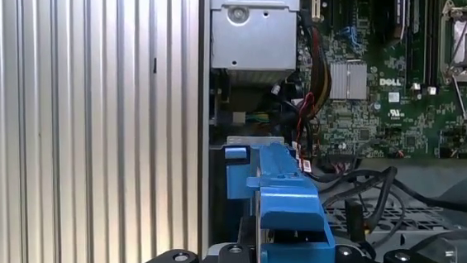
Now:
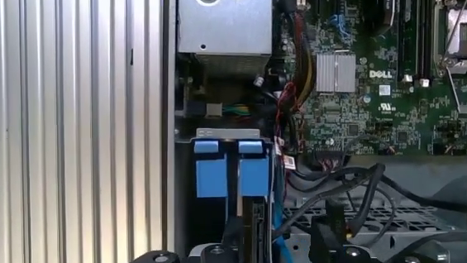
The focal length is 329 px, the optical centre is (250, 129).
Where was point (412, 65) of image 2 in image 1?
[420, 74]
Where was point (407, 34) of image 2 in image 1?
[415, 45]
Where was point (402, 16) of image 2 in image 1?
[411, 28]
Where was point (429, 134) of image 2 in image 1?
[436, 138]
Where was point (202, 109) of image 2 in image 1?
[229, 117]
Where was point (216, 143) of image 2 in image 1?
[244, 149]
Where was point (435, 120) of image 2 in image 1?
[441, 125]
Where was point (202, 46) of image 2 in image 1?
[234, 62]
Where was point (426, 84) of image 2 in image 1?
[433, 92]
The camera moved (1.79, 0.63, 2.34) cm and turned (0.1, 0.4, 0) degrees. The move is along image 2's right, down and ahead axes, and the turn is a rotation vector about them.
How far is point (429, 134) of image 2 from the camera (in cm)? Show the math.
Match in image 1: (436, 138)
Lens distortion: small
Without the rotation = (436, 138) rotated by (-0.1, -0.4, 0) degrees = (433, 139)
Shift in y = 139 - 134 = 5 px, too small to triangulate
Depth ~ 38.0 cm
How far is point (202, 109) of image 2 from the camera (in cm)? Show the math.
Match in image 1: (229, 117)
Lens distortion: small
Without the rotation = (229, 117) rotated by (-0.1, -0.4, 0) degrees = (227, 118)
Shift in x = 227 - 202 = 25 px
Pixels from centre = 227 - 250 = -23 px
Depth = (focal length * move right - pixels from centre * move ahead) / shift = (329 * 1.79 - (-23) * 2.34) / 25 = (588.91 - (-53.82)) / 25 = 642.73 / 25 = 25.7 cm
